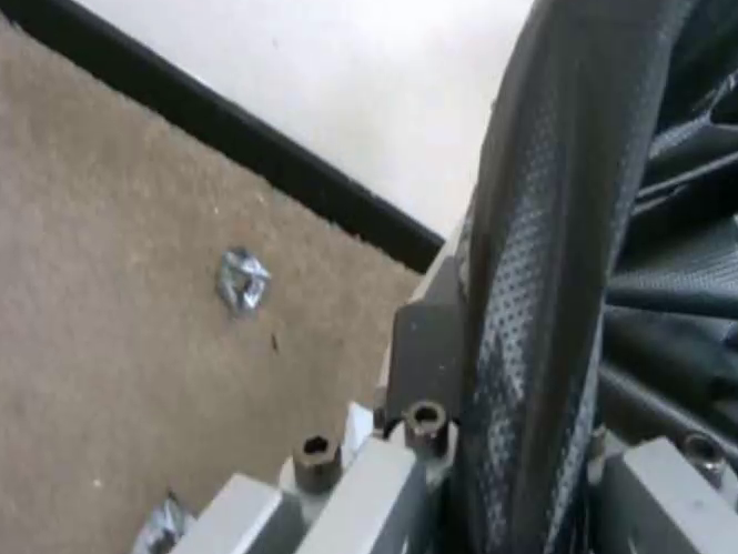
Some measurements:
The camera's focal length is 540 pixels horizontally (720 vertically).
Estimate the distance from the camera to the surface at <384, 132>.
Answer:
56.9 centimeters
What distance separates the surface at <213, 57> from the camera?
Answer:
55.2 centimeters
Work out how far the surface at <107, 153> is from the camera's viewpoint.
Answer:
55.8 centimeters
